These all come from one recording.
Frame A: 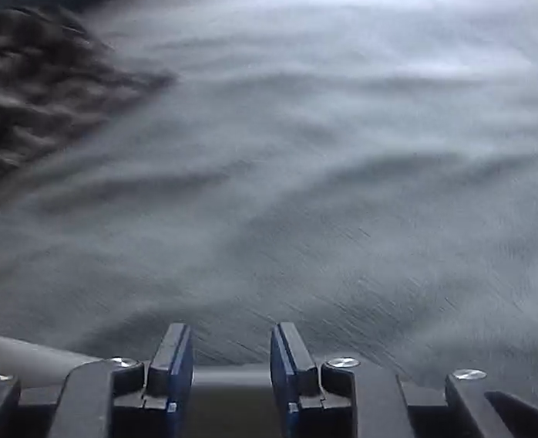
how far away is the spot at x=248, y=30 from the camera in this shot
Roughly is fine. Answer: 70 centimeters.
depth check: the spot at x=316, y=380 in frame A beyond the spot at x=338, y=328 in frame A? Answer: No.
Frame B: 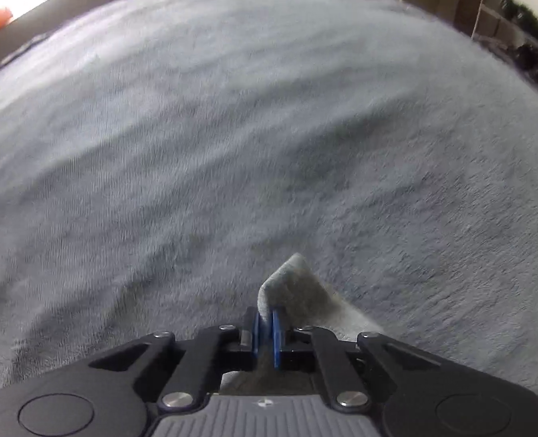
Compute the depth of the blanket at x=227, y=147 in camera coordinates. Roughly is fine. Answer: 24 centimeters.
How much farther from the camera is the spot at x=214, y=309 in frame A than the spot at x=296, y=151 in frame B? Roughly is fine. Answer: 6 centimeters.
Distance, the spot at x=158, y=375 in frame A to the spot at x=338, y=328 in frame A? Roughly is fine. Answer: 17 centimeters.
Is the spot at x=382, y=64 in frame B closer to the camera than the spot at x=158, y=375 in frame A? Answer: No.
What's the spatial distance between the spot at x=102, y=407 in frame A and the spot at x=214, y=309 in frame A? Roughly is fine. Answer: 21 centimeters.
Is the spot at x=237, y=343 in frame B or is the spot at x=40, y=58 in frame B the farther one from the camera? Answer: The spot at x=40, y=58 in frame B.
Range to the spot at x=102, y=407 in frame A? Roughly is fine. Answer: 8 centimeters.
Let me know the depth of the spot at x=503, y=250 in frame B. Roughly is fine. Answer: 17 centimeters.
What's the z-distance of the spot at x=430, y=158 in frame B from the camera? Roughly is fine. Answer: 22 centimeters.
